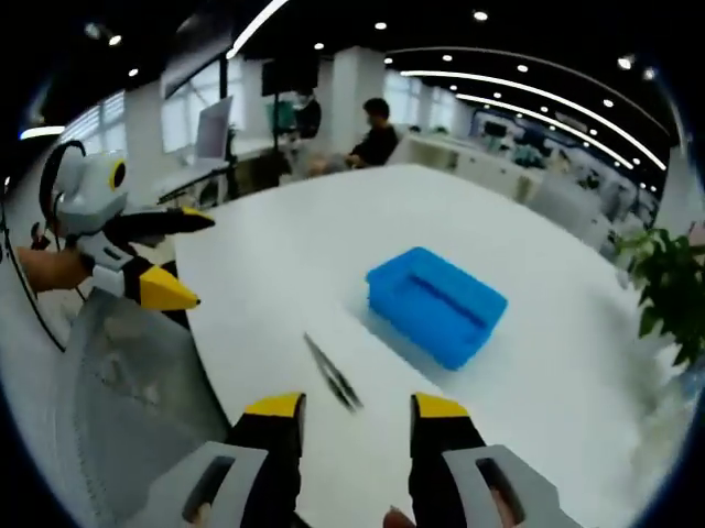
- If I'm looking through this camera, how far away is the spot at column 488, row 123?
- 3.305 m.
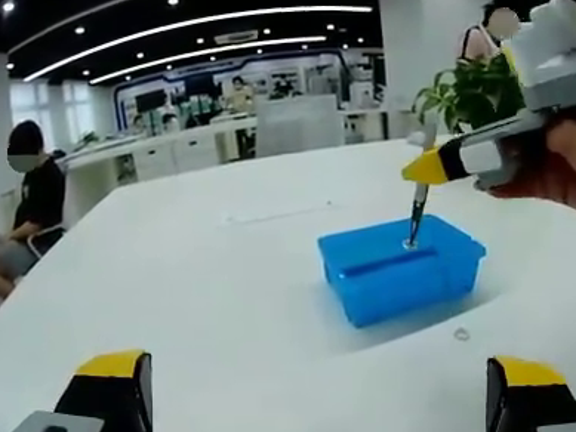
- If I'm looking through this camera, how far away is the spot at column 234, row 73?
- 4.541 m.
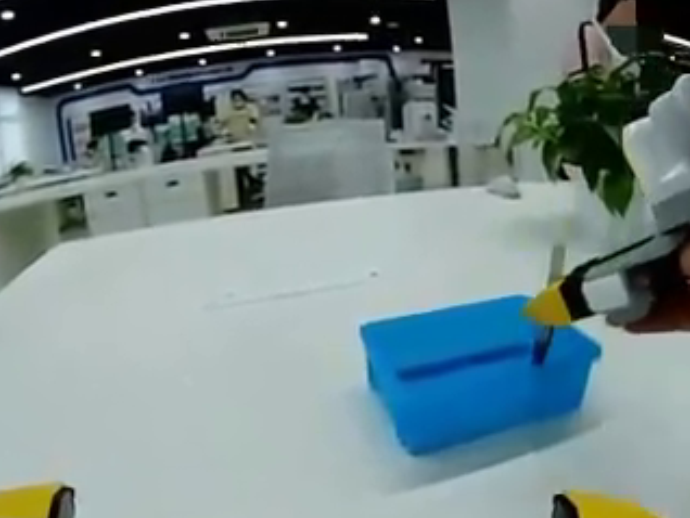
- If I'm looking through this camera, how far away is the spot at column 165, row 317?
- 0.562 m.
